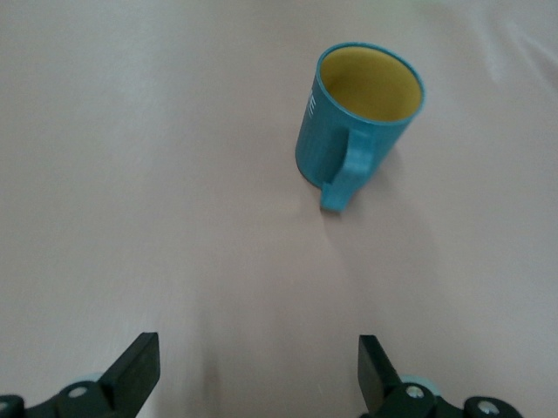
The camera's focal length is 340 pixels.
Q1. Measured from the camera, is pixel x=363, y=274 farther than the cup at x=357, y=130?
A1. Yep.

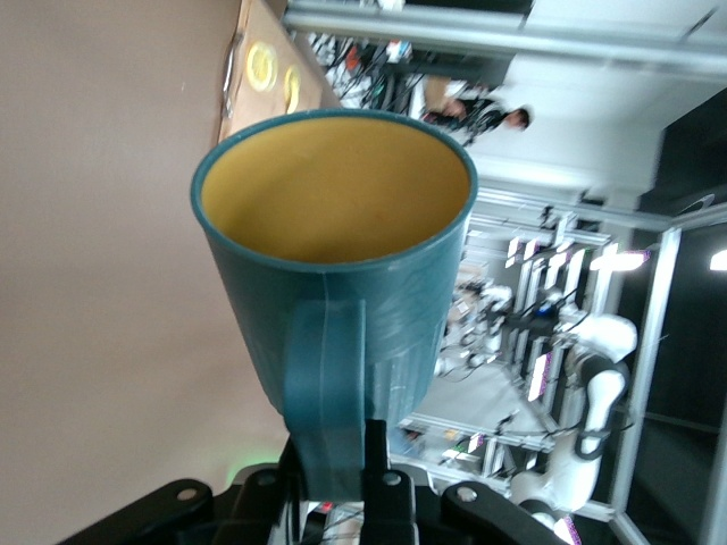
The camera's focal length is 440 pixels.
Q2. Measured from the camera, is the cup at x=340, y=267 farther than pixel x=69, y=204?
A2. Nope.

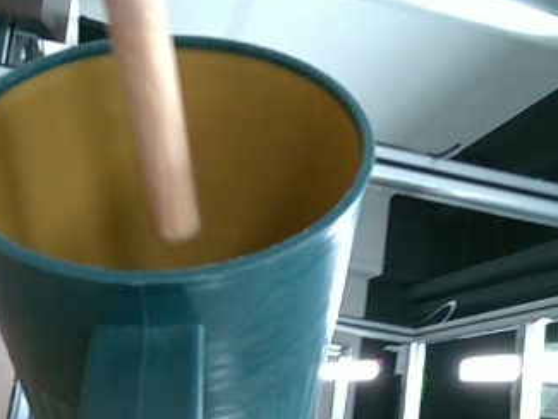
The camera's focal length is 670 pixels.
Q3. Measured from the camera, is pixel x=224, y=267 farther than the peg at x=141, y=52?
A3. Nope.

